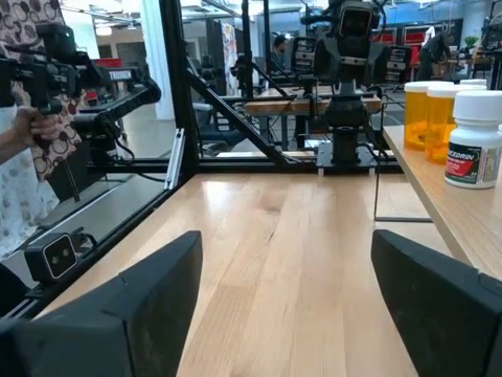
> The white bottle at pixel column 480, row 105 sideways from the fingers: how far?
5.3 in right, approximately.
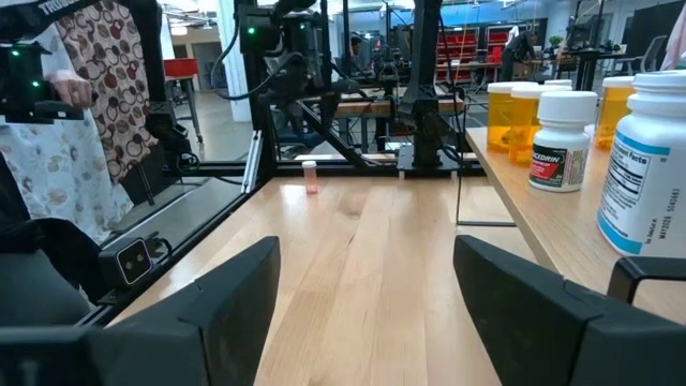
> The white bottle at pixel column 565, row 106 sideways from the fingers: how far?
5.3 in right, approximately.
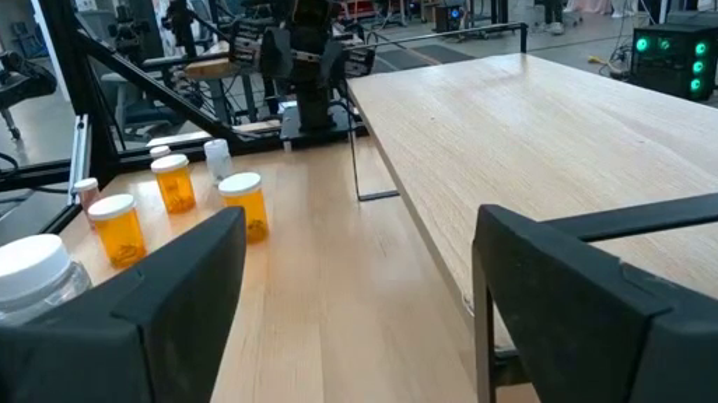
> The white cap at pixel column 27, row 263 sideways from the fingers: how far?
7.6 in left, approximately.
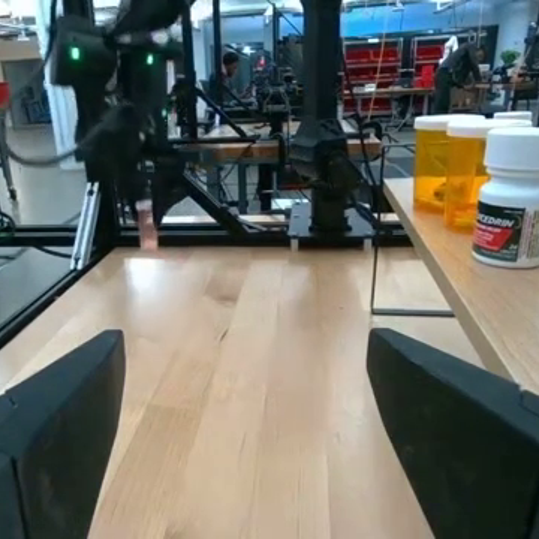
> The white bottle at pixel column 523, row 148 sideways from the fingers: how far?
5.3 in right, approximately.
